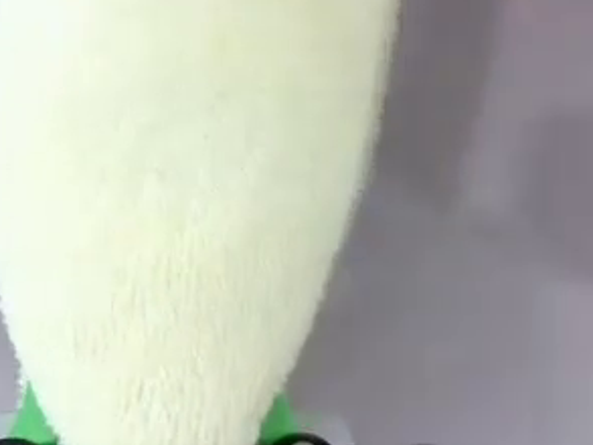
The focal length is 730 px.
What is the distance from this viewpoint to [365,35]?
0.11 m

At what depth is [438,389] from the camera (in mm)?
233

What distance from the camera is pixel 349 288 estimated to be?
0.758 ft

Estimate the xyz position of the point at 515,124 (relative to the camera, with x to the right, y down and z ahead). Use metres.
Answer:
(0.068, -0.029, 0.220)

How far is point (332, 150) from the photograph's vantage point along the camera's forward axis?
0.11m

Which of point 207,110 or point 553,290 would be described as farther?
point 553,290

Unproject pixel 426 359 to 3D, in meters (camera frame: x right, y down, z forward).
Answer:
(0.042, 0.044, 0.232)

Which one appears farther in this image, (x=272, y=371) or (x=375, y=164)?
(x=375, y=164)

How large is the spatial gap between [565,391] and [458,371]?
3.8cm

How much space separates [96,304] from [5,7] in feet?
0.15

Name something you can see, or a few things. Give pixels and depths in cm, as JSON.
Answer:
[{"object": "roll", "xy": [187, 152], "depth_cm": 10.3}]

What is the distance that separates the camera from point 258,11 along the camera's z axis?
4.00 inches

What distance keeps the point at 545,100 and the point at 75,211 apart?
163mm

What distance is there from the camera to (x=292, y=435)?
0.12 metres

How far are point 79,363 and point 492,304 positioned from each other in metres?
0.15

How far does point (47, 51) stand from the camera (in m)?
0.10

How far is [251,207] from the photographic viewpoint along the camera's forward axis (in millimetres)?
107
